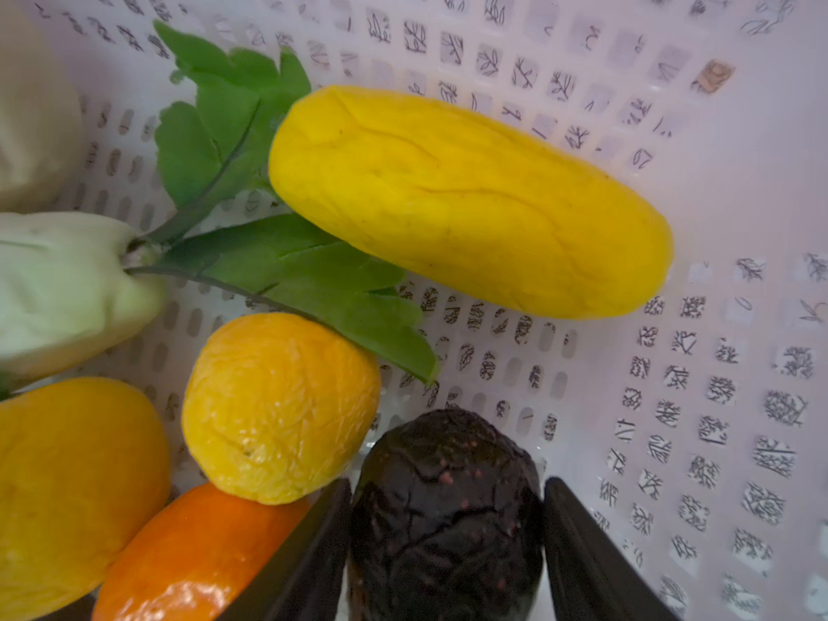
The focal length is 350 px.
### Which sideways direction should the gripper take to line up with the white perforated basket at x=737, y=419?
right

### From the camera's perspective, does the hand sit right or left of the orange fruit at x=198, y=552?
right

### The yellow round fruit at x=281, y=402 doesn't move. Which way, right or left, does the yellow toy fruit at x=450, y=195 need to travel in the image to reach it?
left

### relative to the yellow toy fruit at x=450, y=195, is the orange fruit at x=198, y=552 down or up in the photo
down

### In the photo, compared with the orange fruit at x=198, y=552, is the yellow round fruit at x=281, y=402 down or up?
up

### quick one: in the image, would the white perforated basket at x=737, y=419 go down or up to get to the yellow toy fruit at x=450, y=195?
up

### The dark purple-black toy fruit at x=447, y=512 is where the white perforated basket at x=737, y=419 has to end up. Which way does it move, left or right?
left

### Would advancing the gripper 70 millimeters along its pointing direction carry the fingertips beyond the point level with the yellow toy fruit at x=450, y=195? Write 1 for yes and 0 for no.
1

